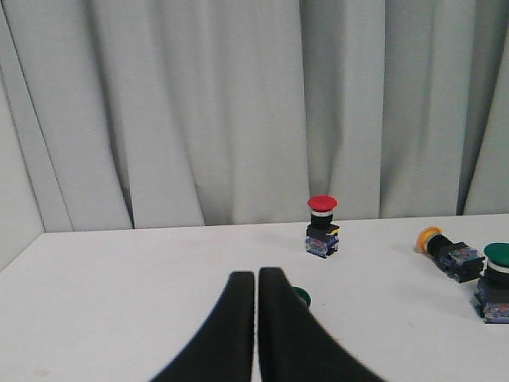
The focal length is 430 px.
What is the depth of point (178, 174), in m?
0.664
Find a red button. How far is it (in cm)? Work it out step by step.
Location: (321, 202)
Edges: (308, 203), (337, 203)
Span in pixels = 337 - 308 = 29 px
Physical span ≈ 3.8 cm
Depth = focal length × physical span / span in pixels = 430 × 3.8 / 29 = 56.3 cm
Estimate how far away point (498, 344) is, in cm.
41.5
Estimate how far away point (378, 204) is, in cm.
68.7
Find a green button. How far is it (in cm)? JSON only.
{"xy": [503, 254], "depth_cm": 42.2}
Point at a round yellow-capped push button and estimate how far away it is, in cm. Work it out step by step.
Location: (428, 232)
Edges: (416, 251), (435, 226)
Span in pixels = √((435 - 416)² + (251 - 226)²) = 31 px
Physical span ≈ 4.0 cm
Depth = focal length × physical span / span in pixels = 430 × 4.0 / 31 = 55.5 cm
